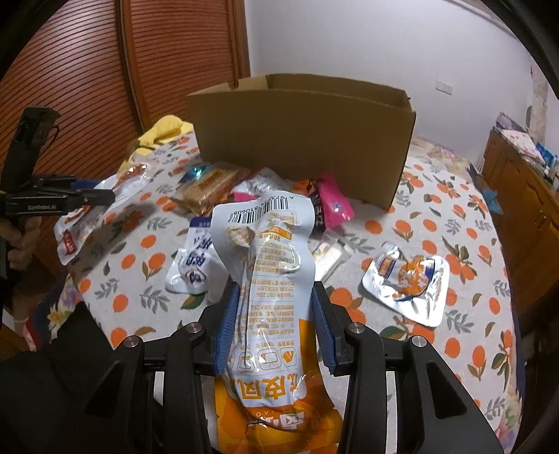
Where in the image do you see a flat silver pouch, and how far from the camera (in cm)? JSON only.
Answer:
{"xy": [407, 283], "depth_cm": 15.1}

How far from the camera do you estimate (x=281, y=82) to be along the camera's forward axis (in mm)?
387

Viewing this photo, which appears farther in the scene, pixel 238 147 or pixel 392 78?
pixel 392 78

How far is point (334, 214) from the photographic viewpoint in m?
0.198

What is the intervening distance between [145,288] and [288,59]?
7.454ft

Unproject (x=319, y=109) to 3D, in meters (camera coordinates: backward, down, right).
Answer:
(-0.190, -0.124, 0.046)

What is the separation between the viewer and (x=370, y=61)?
1312 millimetres

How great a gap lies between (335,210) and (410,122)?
116 mm

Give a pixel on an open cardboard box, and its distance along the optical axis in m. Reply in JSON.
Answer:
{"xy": [300, 139], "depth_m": 0.228}

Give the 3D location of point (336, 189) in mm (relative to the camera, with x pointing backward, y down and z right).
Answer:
(-217, -44, 67)

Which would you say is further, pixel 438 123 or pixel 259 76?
pixel 438 123

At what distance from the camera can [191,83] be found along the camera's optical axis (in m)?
0.821

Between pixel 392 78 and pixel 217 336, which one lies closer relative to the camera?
pixel 217 336

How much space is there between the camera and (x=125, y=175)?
20.3 cm

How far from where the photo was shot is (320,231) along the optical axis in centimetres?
20.2

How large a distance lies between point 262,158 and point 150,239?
17.6cm

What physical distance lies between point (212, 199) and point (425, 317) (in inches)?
9.82

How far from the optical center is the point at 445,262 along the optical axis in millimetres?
153

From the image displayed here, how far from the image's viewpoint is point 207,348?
68 millimetres
